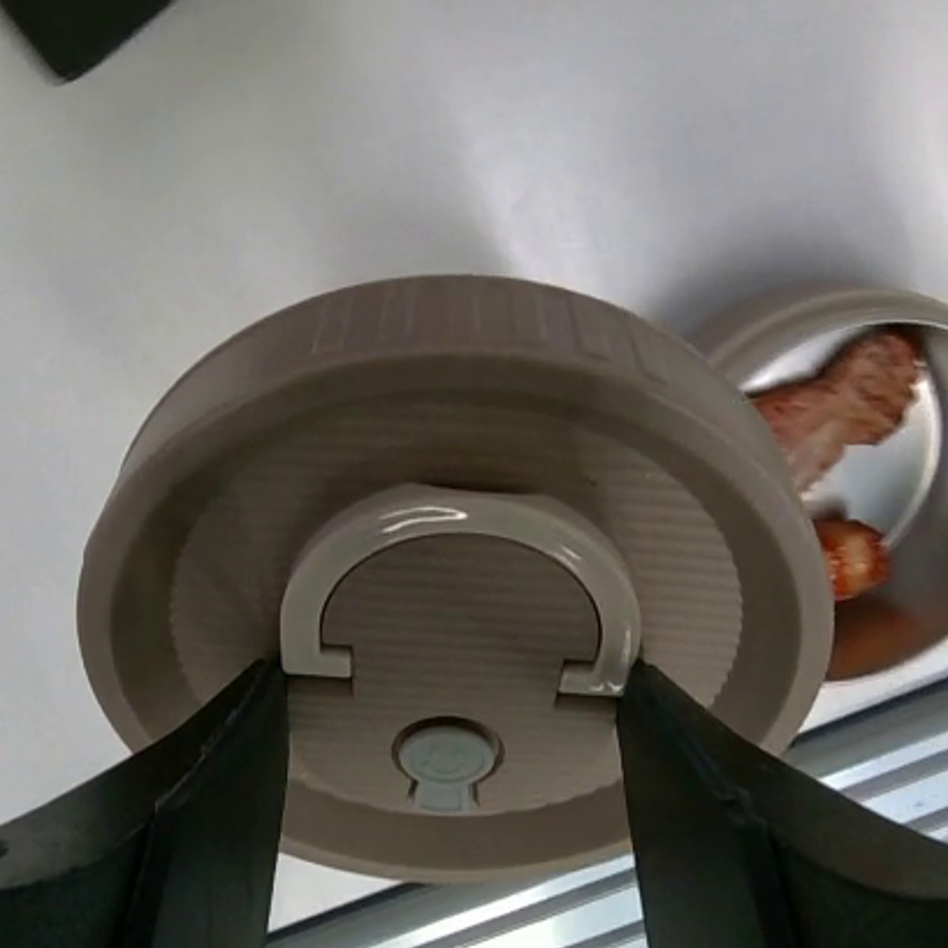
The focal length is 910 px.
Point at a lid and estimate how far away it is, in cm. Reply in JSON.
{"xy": [460, 497], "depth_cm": 12.1}
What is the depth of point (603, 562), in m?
0.126
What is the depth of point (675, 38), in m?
0.242
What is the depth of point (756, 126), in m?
0.253
